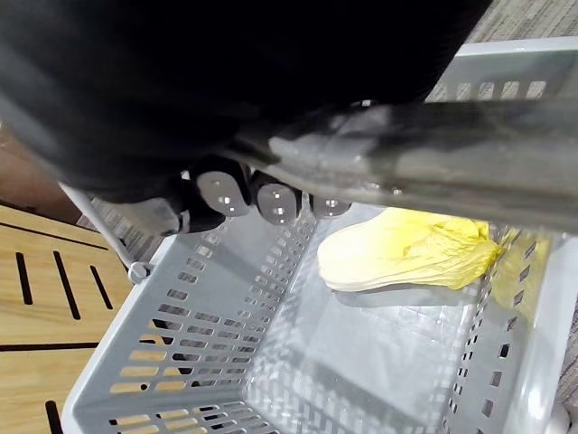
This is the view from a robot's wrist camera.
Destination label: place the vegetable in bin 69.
Is the basket at [181, 353] less than 10 cm away from where the picture was taken? (Y/N)
N

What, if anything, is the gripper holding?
The gripper does not appear to be holding anything.

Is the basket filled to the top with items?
No, it is mostly empty.

Determine whether the yellow cabbage leaf at [406, 258] is positioned at a distance of less than 13 cm from the camera. (Y/N)
N

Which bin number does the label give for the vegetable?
Bin 69

What is the depth value of pixel [517, 100] (cm)? Digits only.
4.4

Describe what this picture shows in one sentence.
A dark robotic hand is above a grey plastic basket with a yellow, leafy cabbage-like vegetable in it, next to a slatted wooden surface.

